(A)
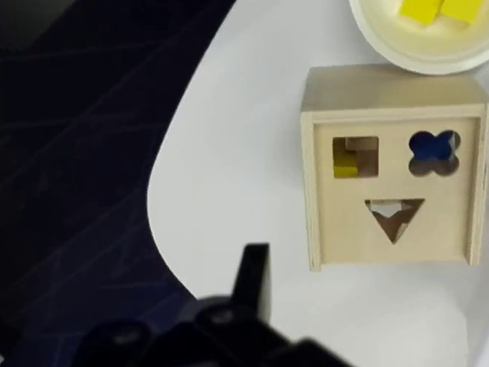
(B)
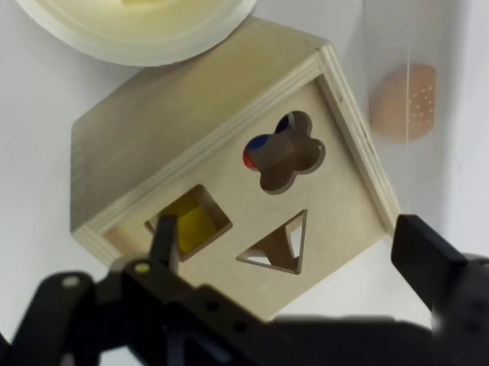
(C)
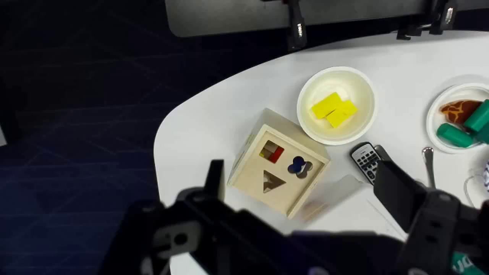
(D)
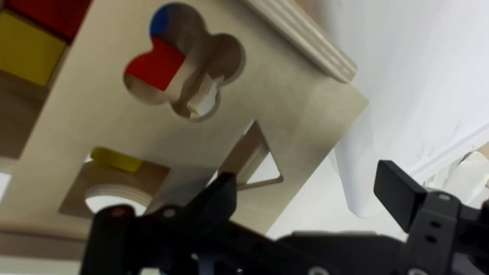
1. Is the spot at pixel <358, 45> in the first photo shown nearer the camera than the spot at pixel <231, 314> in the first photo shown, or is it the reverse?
The spot at pixel <231, 314> in the first photo shown
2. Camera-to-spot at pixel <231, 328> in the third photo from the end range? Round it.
3 in
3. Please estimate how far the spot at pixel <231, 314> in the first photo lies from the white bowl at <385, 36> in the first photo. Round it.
14 in
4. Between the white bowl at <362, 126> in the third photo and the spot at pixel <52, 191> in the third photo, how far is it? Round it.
67 in
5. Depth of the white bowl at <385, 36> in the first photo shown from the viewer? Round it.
17 in
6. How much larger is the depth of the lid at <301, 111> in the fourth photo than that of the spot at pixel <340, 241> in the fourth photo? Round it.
2 in
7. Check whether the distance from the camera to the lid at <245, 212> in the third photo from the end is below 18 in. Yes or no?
Yes
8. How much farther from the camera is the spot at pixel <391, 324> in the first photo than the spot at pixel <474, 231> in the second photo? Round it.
8 in
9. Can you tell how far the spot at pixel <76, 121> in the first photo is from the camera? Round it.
54 in
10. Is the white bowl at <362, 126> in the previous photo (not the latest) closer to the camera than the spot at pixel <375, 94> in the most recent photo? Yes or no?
No
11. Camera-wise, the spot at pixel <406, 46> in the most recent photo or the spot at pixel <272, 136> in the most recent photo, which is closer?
The spot at pixel <272, 136> in the most recent photo
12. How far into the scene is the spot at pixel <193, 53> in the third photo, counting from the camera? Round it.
50 in
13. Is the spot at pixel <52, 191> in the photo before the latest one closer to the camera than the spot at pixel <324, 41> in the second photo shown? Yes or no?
No
